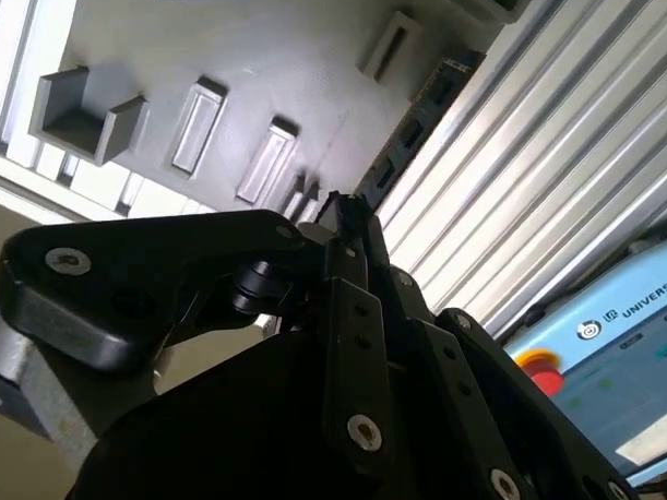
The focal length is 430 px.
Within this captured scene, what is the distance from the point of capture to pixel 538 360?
32.1 centimetres

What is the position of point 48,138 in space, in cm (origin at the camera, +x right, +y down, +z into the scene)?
(-15.2, -6.0, 22.8)

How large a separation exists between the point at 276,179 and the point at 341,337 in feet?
0.687

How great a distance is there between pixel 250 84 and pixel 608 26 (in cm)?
20.9

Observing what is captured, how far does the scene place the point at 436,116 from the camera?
0.138 m

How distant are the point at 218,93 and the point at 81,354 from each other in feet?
0.712

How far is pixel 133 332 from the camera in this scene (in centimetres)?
6.7

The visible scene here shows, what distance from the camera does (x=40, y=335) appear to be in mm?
66

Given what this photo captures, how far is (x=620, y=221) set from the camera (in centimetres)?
30.5

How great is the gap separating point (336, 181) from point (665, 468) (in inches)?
15.93

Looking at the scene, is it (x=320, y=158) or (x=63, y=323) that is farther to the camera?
(x=320, y=158)

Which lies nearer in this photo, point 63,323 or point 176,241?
point 63,323

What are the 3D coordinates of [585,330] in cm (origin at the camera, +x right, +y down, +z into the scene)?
(18.3, 5.8, 31.1)

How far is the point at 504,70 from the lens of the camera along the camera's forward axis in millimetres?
255

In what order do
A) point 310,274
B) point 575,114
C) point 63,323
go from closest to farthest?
point 63,323, point 310,274, point 575,114

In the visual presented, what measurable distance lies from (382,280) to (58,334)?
0.082 meters

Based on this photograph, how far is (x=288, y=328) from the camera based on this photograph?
11.1cm

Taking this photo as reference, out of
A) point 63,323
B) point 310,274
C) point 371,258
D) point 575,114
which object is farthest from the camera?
point 575,114

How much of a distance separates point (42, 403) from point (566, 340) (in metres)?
0.334

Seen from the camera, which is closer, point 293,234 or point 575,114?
point 293,234

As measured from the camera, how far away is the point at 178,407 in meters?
0.063

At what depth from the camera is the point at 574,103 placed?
26.4 cm

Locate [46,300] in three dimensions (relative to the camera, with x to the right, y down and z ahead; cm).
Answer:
(-4.3, 0.8, 6.4)
